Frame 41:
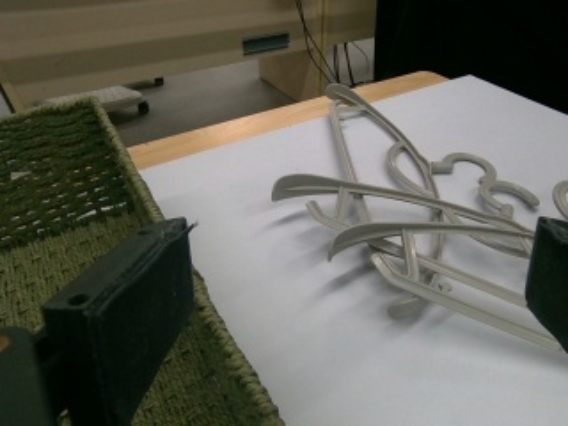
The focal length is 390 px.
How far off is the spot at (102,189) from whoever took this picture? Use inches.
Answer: 14.8 inches
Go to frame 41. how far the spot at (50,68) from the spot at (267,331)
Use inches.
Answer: 51.9 inches
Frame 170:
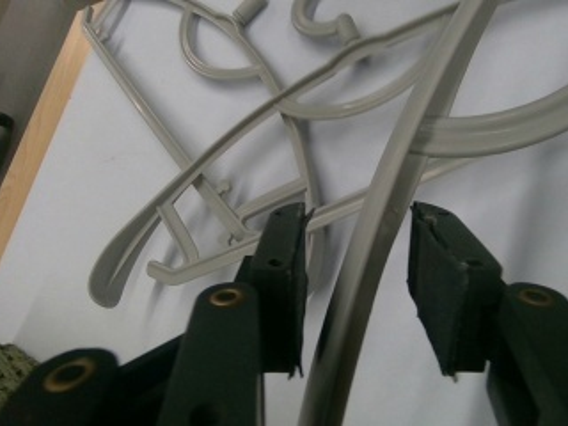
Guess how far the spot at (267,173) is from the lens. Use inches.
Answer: 10.5 inches
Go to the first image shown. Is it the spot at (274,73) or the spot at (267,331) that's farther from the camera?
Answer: the spot at (274,73)
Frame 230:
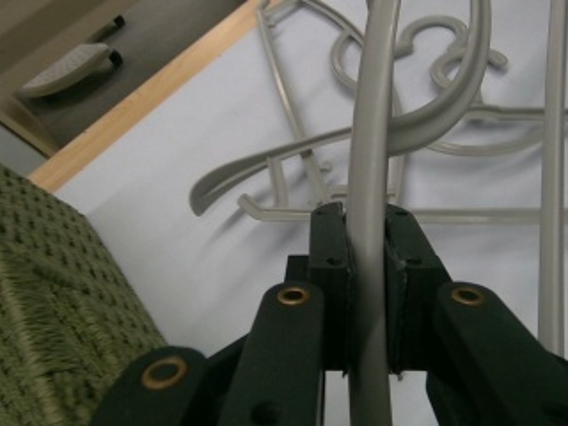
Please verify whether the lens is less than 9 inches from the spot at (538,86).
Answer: no
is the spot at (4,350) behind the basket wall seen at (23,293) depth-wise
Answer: yes
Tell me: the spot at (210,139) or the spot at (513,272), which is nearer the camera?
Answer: the spot at (513,272)
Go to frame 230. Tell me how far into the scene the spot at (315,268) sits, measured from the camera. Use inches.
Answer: 3.1 inches
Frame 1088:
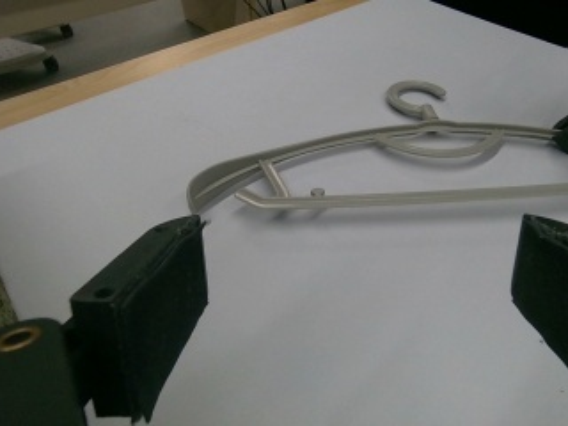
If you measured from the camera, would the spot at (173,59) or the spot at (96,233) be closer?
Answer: the spot at (96,233)
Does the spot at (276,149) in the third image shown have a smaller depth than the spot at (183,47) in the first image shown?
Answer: yes
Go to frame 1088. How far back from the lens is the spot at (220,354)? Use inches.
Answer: 8.6 inches
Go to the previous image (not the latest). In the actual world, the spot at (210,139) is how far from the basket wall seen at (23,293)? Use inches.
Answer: 9.0 inches
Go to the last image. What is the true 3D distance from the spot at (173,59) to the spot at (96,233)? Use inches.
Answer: 11.3 inches
